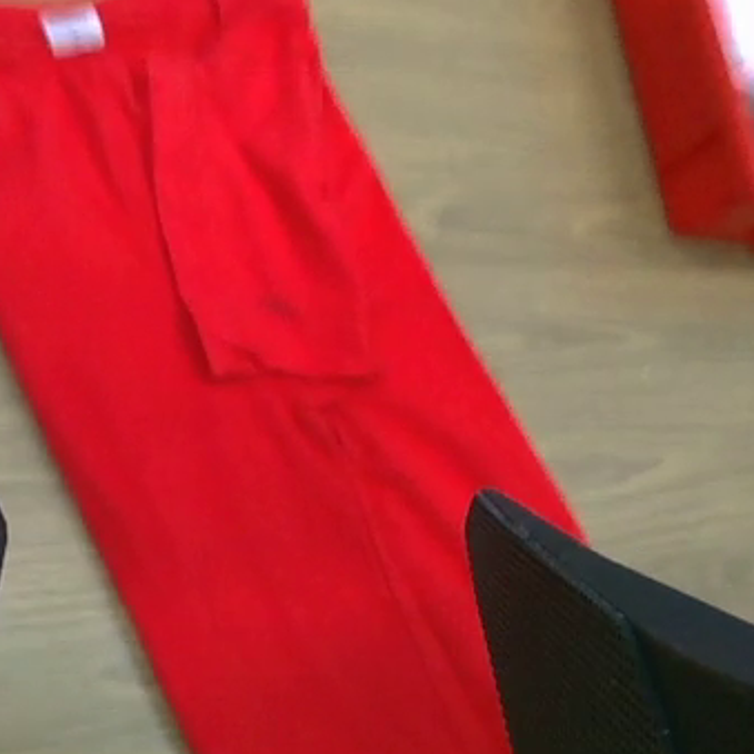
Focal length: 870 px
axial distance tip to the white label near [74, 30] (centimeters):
33
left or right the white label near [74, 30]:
left
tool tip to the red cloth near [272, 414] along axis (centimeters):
17
